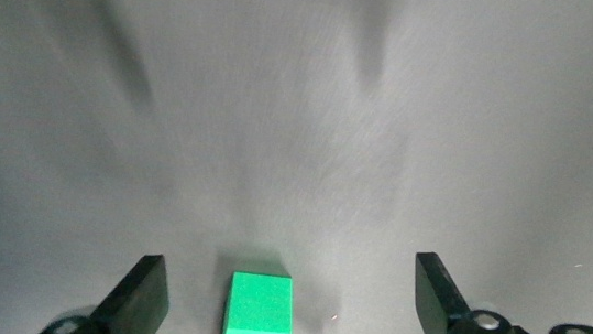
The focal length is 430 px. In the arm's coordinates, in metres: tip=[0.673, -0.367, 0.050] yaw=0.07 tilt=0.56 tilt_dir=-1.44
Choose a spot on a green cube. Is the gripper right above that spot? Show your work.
Green cube: pixel (257, 313)
Where the gripper would land: (292, 183)
Offset right in the image: about -0.022 m
Offset up in the image: about -0.071 m
Image right, in the arm's axes = (cos(yaw), sin(yaw)) = (cos(0.07), sin(0.07)) = (0.998, 0.070)
Image up, in the arm's axes = (-sin(yaw), cos(yaw)) = (-0.070, 0.998)
Move = offset right * image right + offset up * image up = -0.022 * (0.998, 0.070) + (-0.071) * (-0.070, 0.998) = (-0.017, -0.072) m
Target = tip + move = (0.673, -0.367) + (-0.017, -0.072) = (0.656, -0.439) m
Distance to move = sqrt((-0.017)^2 + (-0.072)^2) = 0.074 m
Lined up (within 0.02 m)? 0.074 >= 0.02, so no
